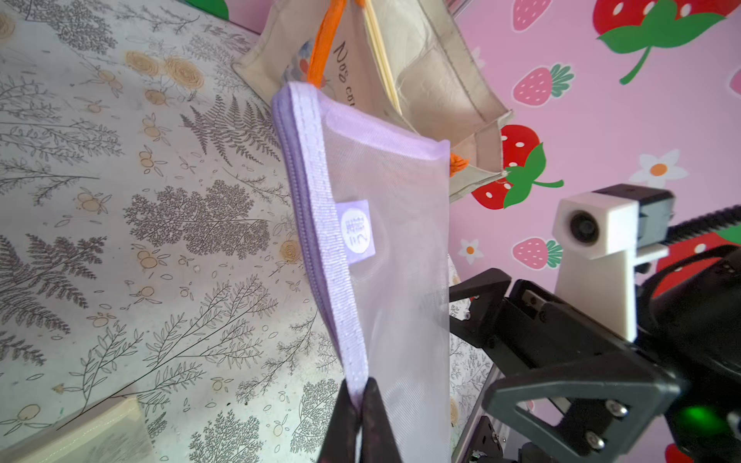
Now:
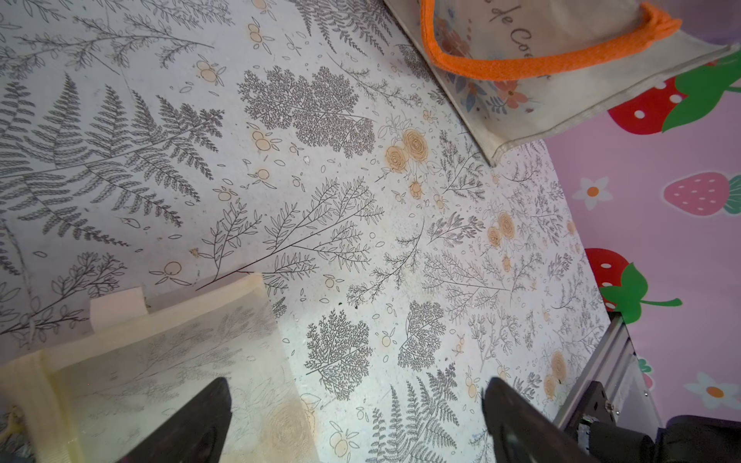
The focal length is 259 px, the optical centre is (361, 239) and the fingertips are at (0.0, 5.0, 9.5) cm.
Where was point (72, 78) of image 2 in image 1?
out of view
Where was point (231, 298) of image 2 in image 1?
[98, 432]
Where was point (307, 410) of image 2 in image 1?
out of view
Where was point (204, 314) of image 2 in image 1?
[65, 455]
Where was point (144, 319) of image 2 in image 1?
out of view
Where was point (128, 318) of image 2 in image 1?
out of view
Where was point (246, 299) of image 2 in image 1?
[117, 427]
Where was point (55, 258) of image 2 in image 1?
out of view
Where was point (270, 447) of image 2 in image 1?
out of view
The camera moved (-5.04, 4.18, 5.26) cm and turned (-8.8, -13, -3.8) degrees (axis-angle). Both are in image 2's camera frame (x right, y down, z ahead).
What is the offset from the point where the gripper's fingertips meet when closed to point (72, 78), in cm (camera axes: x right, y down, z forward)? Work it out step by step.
In image 1: out of view, so can't triangulate
Depth by eye ~ 15.6 cm
Right of the camera ~ -17.4 cm
Down from the camera ~ -9.2 cm
From the fingertips = (right, down, depth) - fingertips = (-17.4, -9.2, 15.6) - (0.0, 5.0, 9.5) = (-17.4, -14.2, 6.1) cm
Between the fingers? no
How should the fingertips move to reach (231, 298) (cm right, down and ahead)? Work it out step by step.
In image 1: (98, 432)
Lens distortion: small, but non-square pixels can throw off triangulation
Depth by eye ~ 16.4 cm
Right of the camera ~ -8.2 cm
Down from the camera ~ 3.5 cm
From the fingertips = (right, down, depth) - fingertips = (-8.2, 3.5, 16.4) - (0.0, 5.0, 9.5) = (-8.2, -1.5, 6.9) cm
Between the fingers? no
